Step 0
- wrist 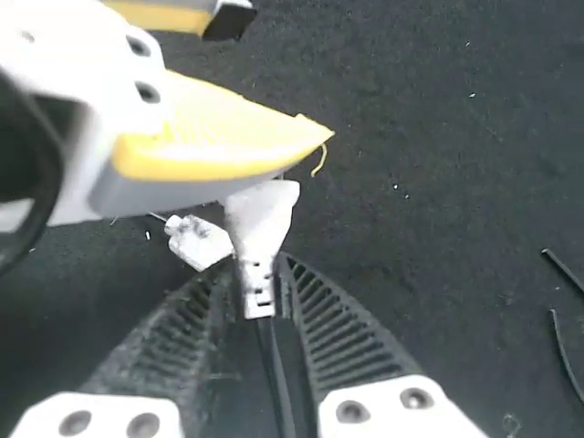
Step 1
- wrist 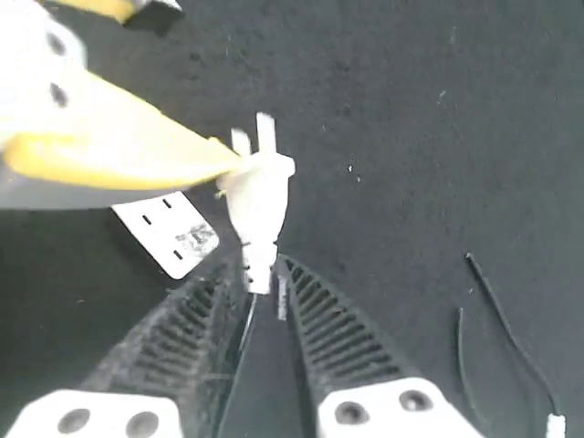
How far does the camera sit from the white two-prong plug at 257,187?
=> ~120 mm
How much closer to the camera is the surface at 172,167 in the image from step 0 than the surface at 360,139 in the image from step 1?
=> 180 mm
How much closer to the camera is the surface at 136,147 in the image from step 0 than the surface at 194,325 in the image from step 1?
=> 23 mm
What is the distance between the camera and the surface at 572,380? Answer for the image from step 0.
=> ~242 mm
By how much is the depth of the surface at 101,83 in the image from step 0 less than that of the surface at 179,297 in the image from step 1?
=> 39 mm
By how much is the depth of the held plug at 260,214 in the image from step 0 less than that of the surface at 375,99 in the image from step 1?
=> 133 mm
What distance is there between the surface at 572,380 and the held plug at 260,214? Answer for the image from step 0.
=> ~231 mm
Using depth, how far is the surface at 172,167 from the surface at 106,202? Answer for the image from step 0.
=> ~14 mm
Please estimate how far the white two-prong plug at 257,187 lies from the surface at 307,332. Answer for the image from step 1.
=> ~45 mm
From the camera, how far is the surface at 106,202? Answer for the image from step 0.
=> ~77 mm
